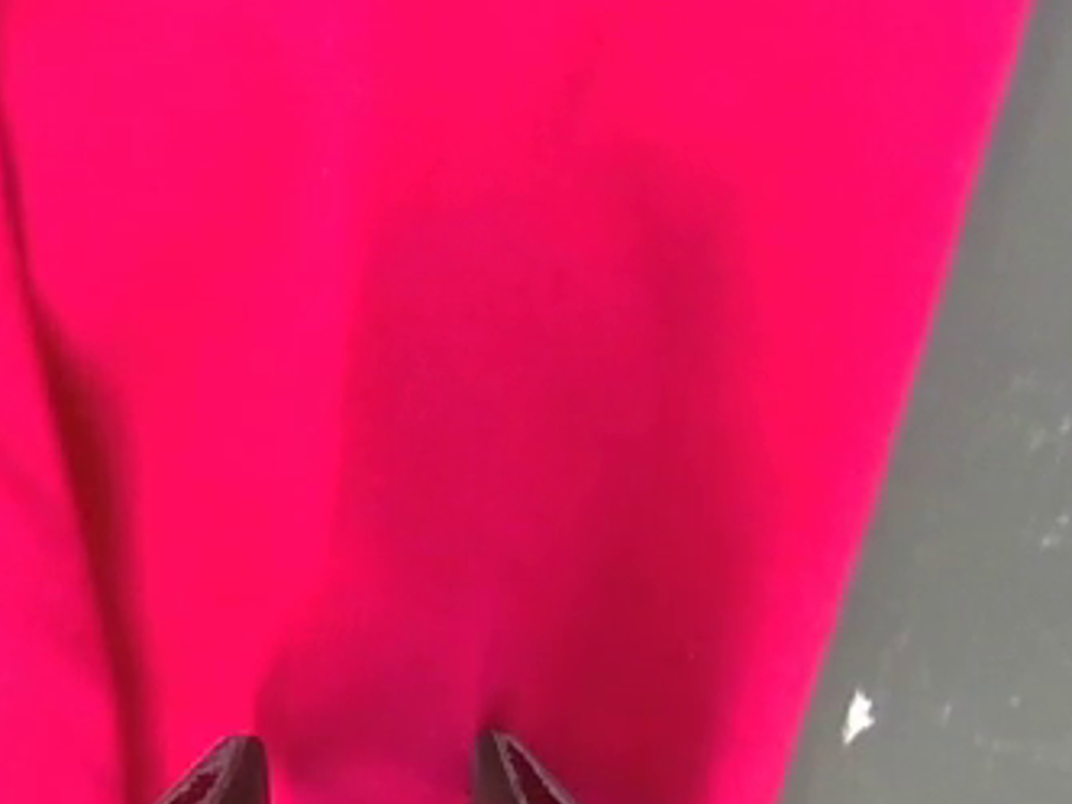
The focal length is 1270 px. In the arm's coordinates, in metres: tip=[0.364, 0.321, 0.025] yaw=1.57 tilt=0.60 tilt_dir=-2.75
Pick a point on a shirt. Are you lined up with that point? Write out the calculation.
Shirt: at (337, 230)
Where the gripper would land if it went straight down: (365, 763)
Offset right in the image ~ -0.001 m
Offset up in the image ~ 0.060 m
Image right, in the arm's axes = (cos(yaw), sin(yaw)) = (cos(1.57), sin(1.57)) = (0.001, 1.000)
Image up, in the arm's axes = (-sin(yaw), cos(yaw)) = (-1.000, 0.001)
Move = offset right * image right + offset up * image up = -0.001 * (0.001, 1.000) + 0.060 * (-1.000, 0.001) = (-0.060, -0.001) m
New position = tip + move = (0.364, 0.321) + (-0.060, -0.001) = (0.304, 0.320) m
Length of the move = sqrt((-0.060)**2 + (-0.001)**2) = 0.060 m
Lined up (within 0.02 m)? 0.060 >= 0.02, so no
